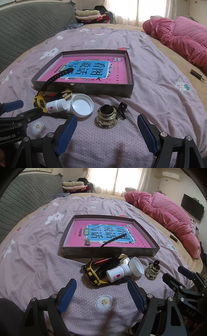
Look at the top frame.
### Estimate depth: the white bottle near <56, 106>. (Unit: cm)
18.0 centimeters.

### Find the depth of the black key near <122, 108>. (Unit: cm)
19.5 centimeters.

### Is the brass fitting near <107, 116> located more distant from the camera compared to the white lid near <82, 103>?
Nope.

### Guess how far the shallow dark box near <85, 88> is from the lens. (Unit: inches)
8.7 inches.

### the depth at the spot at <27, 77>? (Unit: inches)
12.6 inches.

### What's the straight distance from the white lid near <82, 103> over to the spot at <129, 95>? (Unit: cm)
11.2 centimeters.

